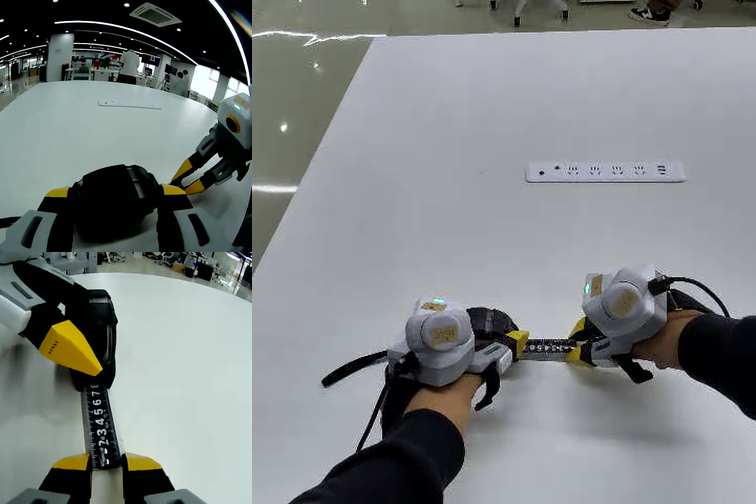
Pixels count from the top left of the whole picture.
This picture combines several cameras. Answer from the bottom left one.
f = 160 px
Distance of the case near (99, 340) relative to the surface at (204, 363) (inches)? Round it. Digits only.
6
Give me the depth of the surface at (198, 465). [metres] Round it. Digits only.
0.13
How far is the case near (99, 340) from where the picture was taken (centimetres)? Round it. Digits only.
12
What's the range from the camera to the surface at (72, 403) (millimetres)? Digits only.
149
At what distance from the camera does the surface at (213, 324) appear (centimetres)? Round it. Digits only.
30
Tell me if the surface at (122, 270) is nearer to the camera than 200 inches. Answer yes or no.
yes
